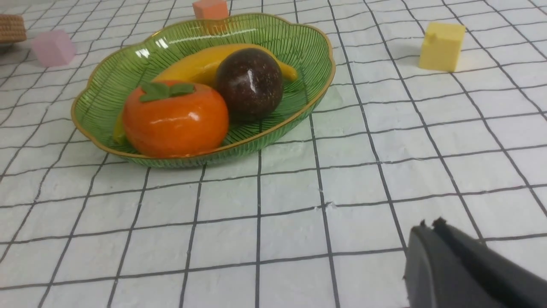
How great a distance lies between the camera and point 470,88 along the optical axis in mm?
357

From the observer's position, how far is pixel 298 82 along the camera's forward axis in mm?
403

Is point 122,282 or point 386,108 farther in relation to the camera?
point 386,108

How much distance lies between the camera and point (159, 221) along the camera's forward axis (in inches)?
11.47

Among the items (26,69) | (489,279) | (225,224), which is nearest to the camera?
(489,279)

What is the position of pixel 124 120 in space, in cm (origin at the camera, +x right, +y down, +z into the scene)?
(-12.2, -3.2, 30.2)

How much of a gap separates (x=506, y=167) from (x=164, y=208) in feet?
0.840

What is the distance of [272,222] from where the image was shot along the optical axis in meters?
0.276

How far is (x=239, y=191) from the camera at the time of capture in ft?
0.990

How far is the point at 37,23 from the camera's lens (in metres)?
0.647

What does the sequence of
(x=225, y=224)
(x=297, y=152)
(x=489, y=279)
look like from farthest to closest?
(x=297, y=152)
(x=225, y=224)
(x=489, y=279)

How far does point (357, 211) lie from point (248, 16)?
0.931 feet

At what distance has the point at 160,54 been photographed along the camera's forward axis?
0.440 meters

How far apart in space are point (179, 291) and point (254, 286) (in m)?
0.048

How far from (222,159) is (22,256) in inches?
6.34

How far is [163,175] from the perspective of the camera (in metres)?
0.327

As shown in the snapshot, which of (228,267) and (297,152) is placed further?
(297,152)

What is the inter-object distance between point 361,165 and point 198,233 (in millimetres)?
134

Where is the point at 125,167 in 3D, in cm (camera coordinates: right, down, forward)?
(-13.8, 0.6, 34.2)

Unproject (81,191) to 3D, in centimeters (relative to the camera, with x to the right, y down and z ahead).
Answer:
(-16.8, 2.5, 32.8)

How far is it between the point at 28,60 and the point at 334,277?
1.745ft

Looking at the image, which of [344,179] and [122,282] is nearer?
[122,282]

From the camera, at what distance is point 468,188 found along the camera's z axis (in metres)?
0.274
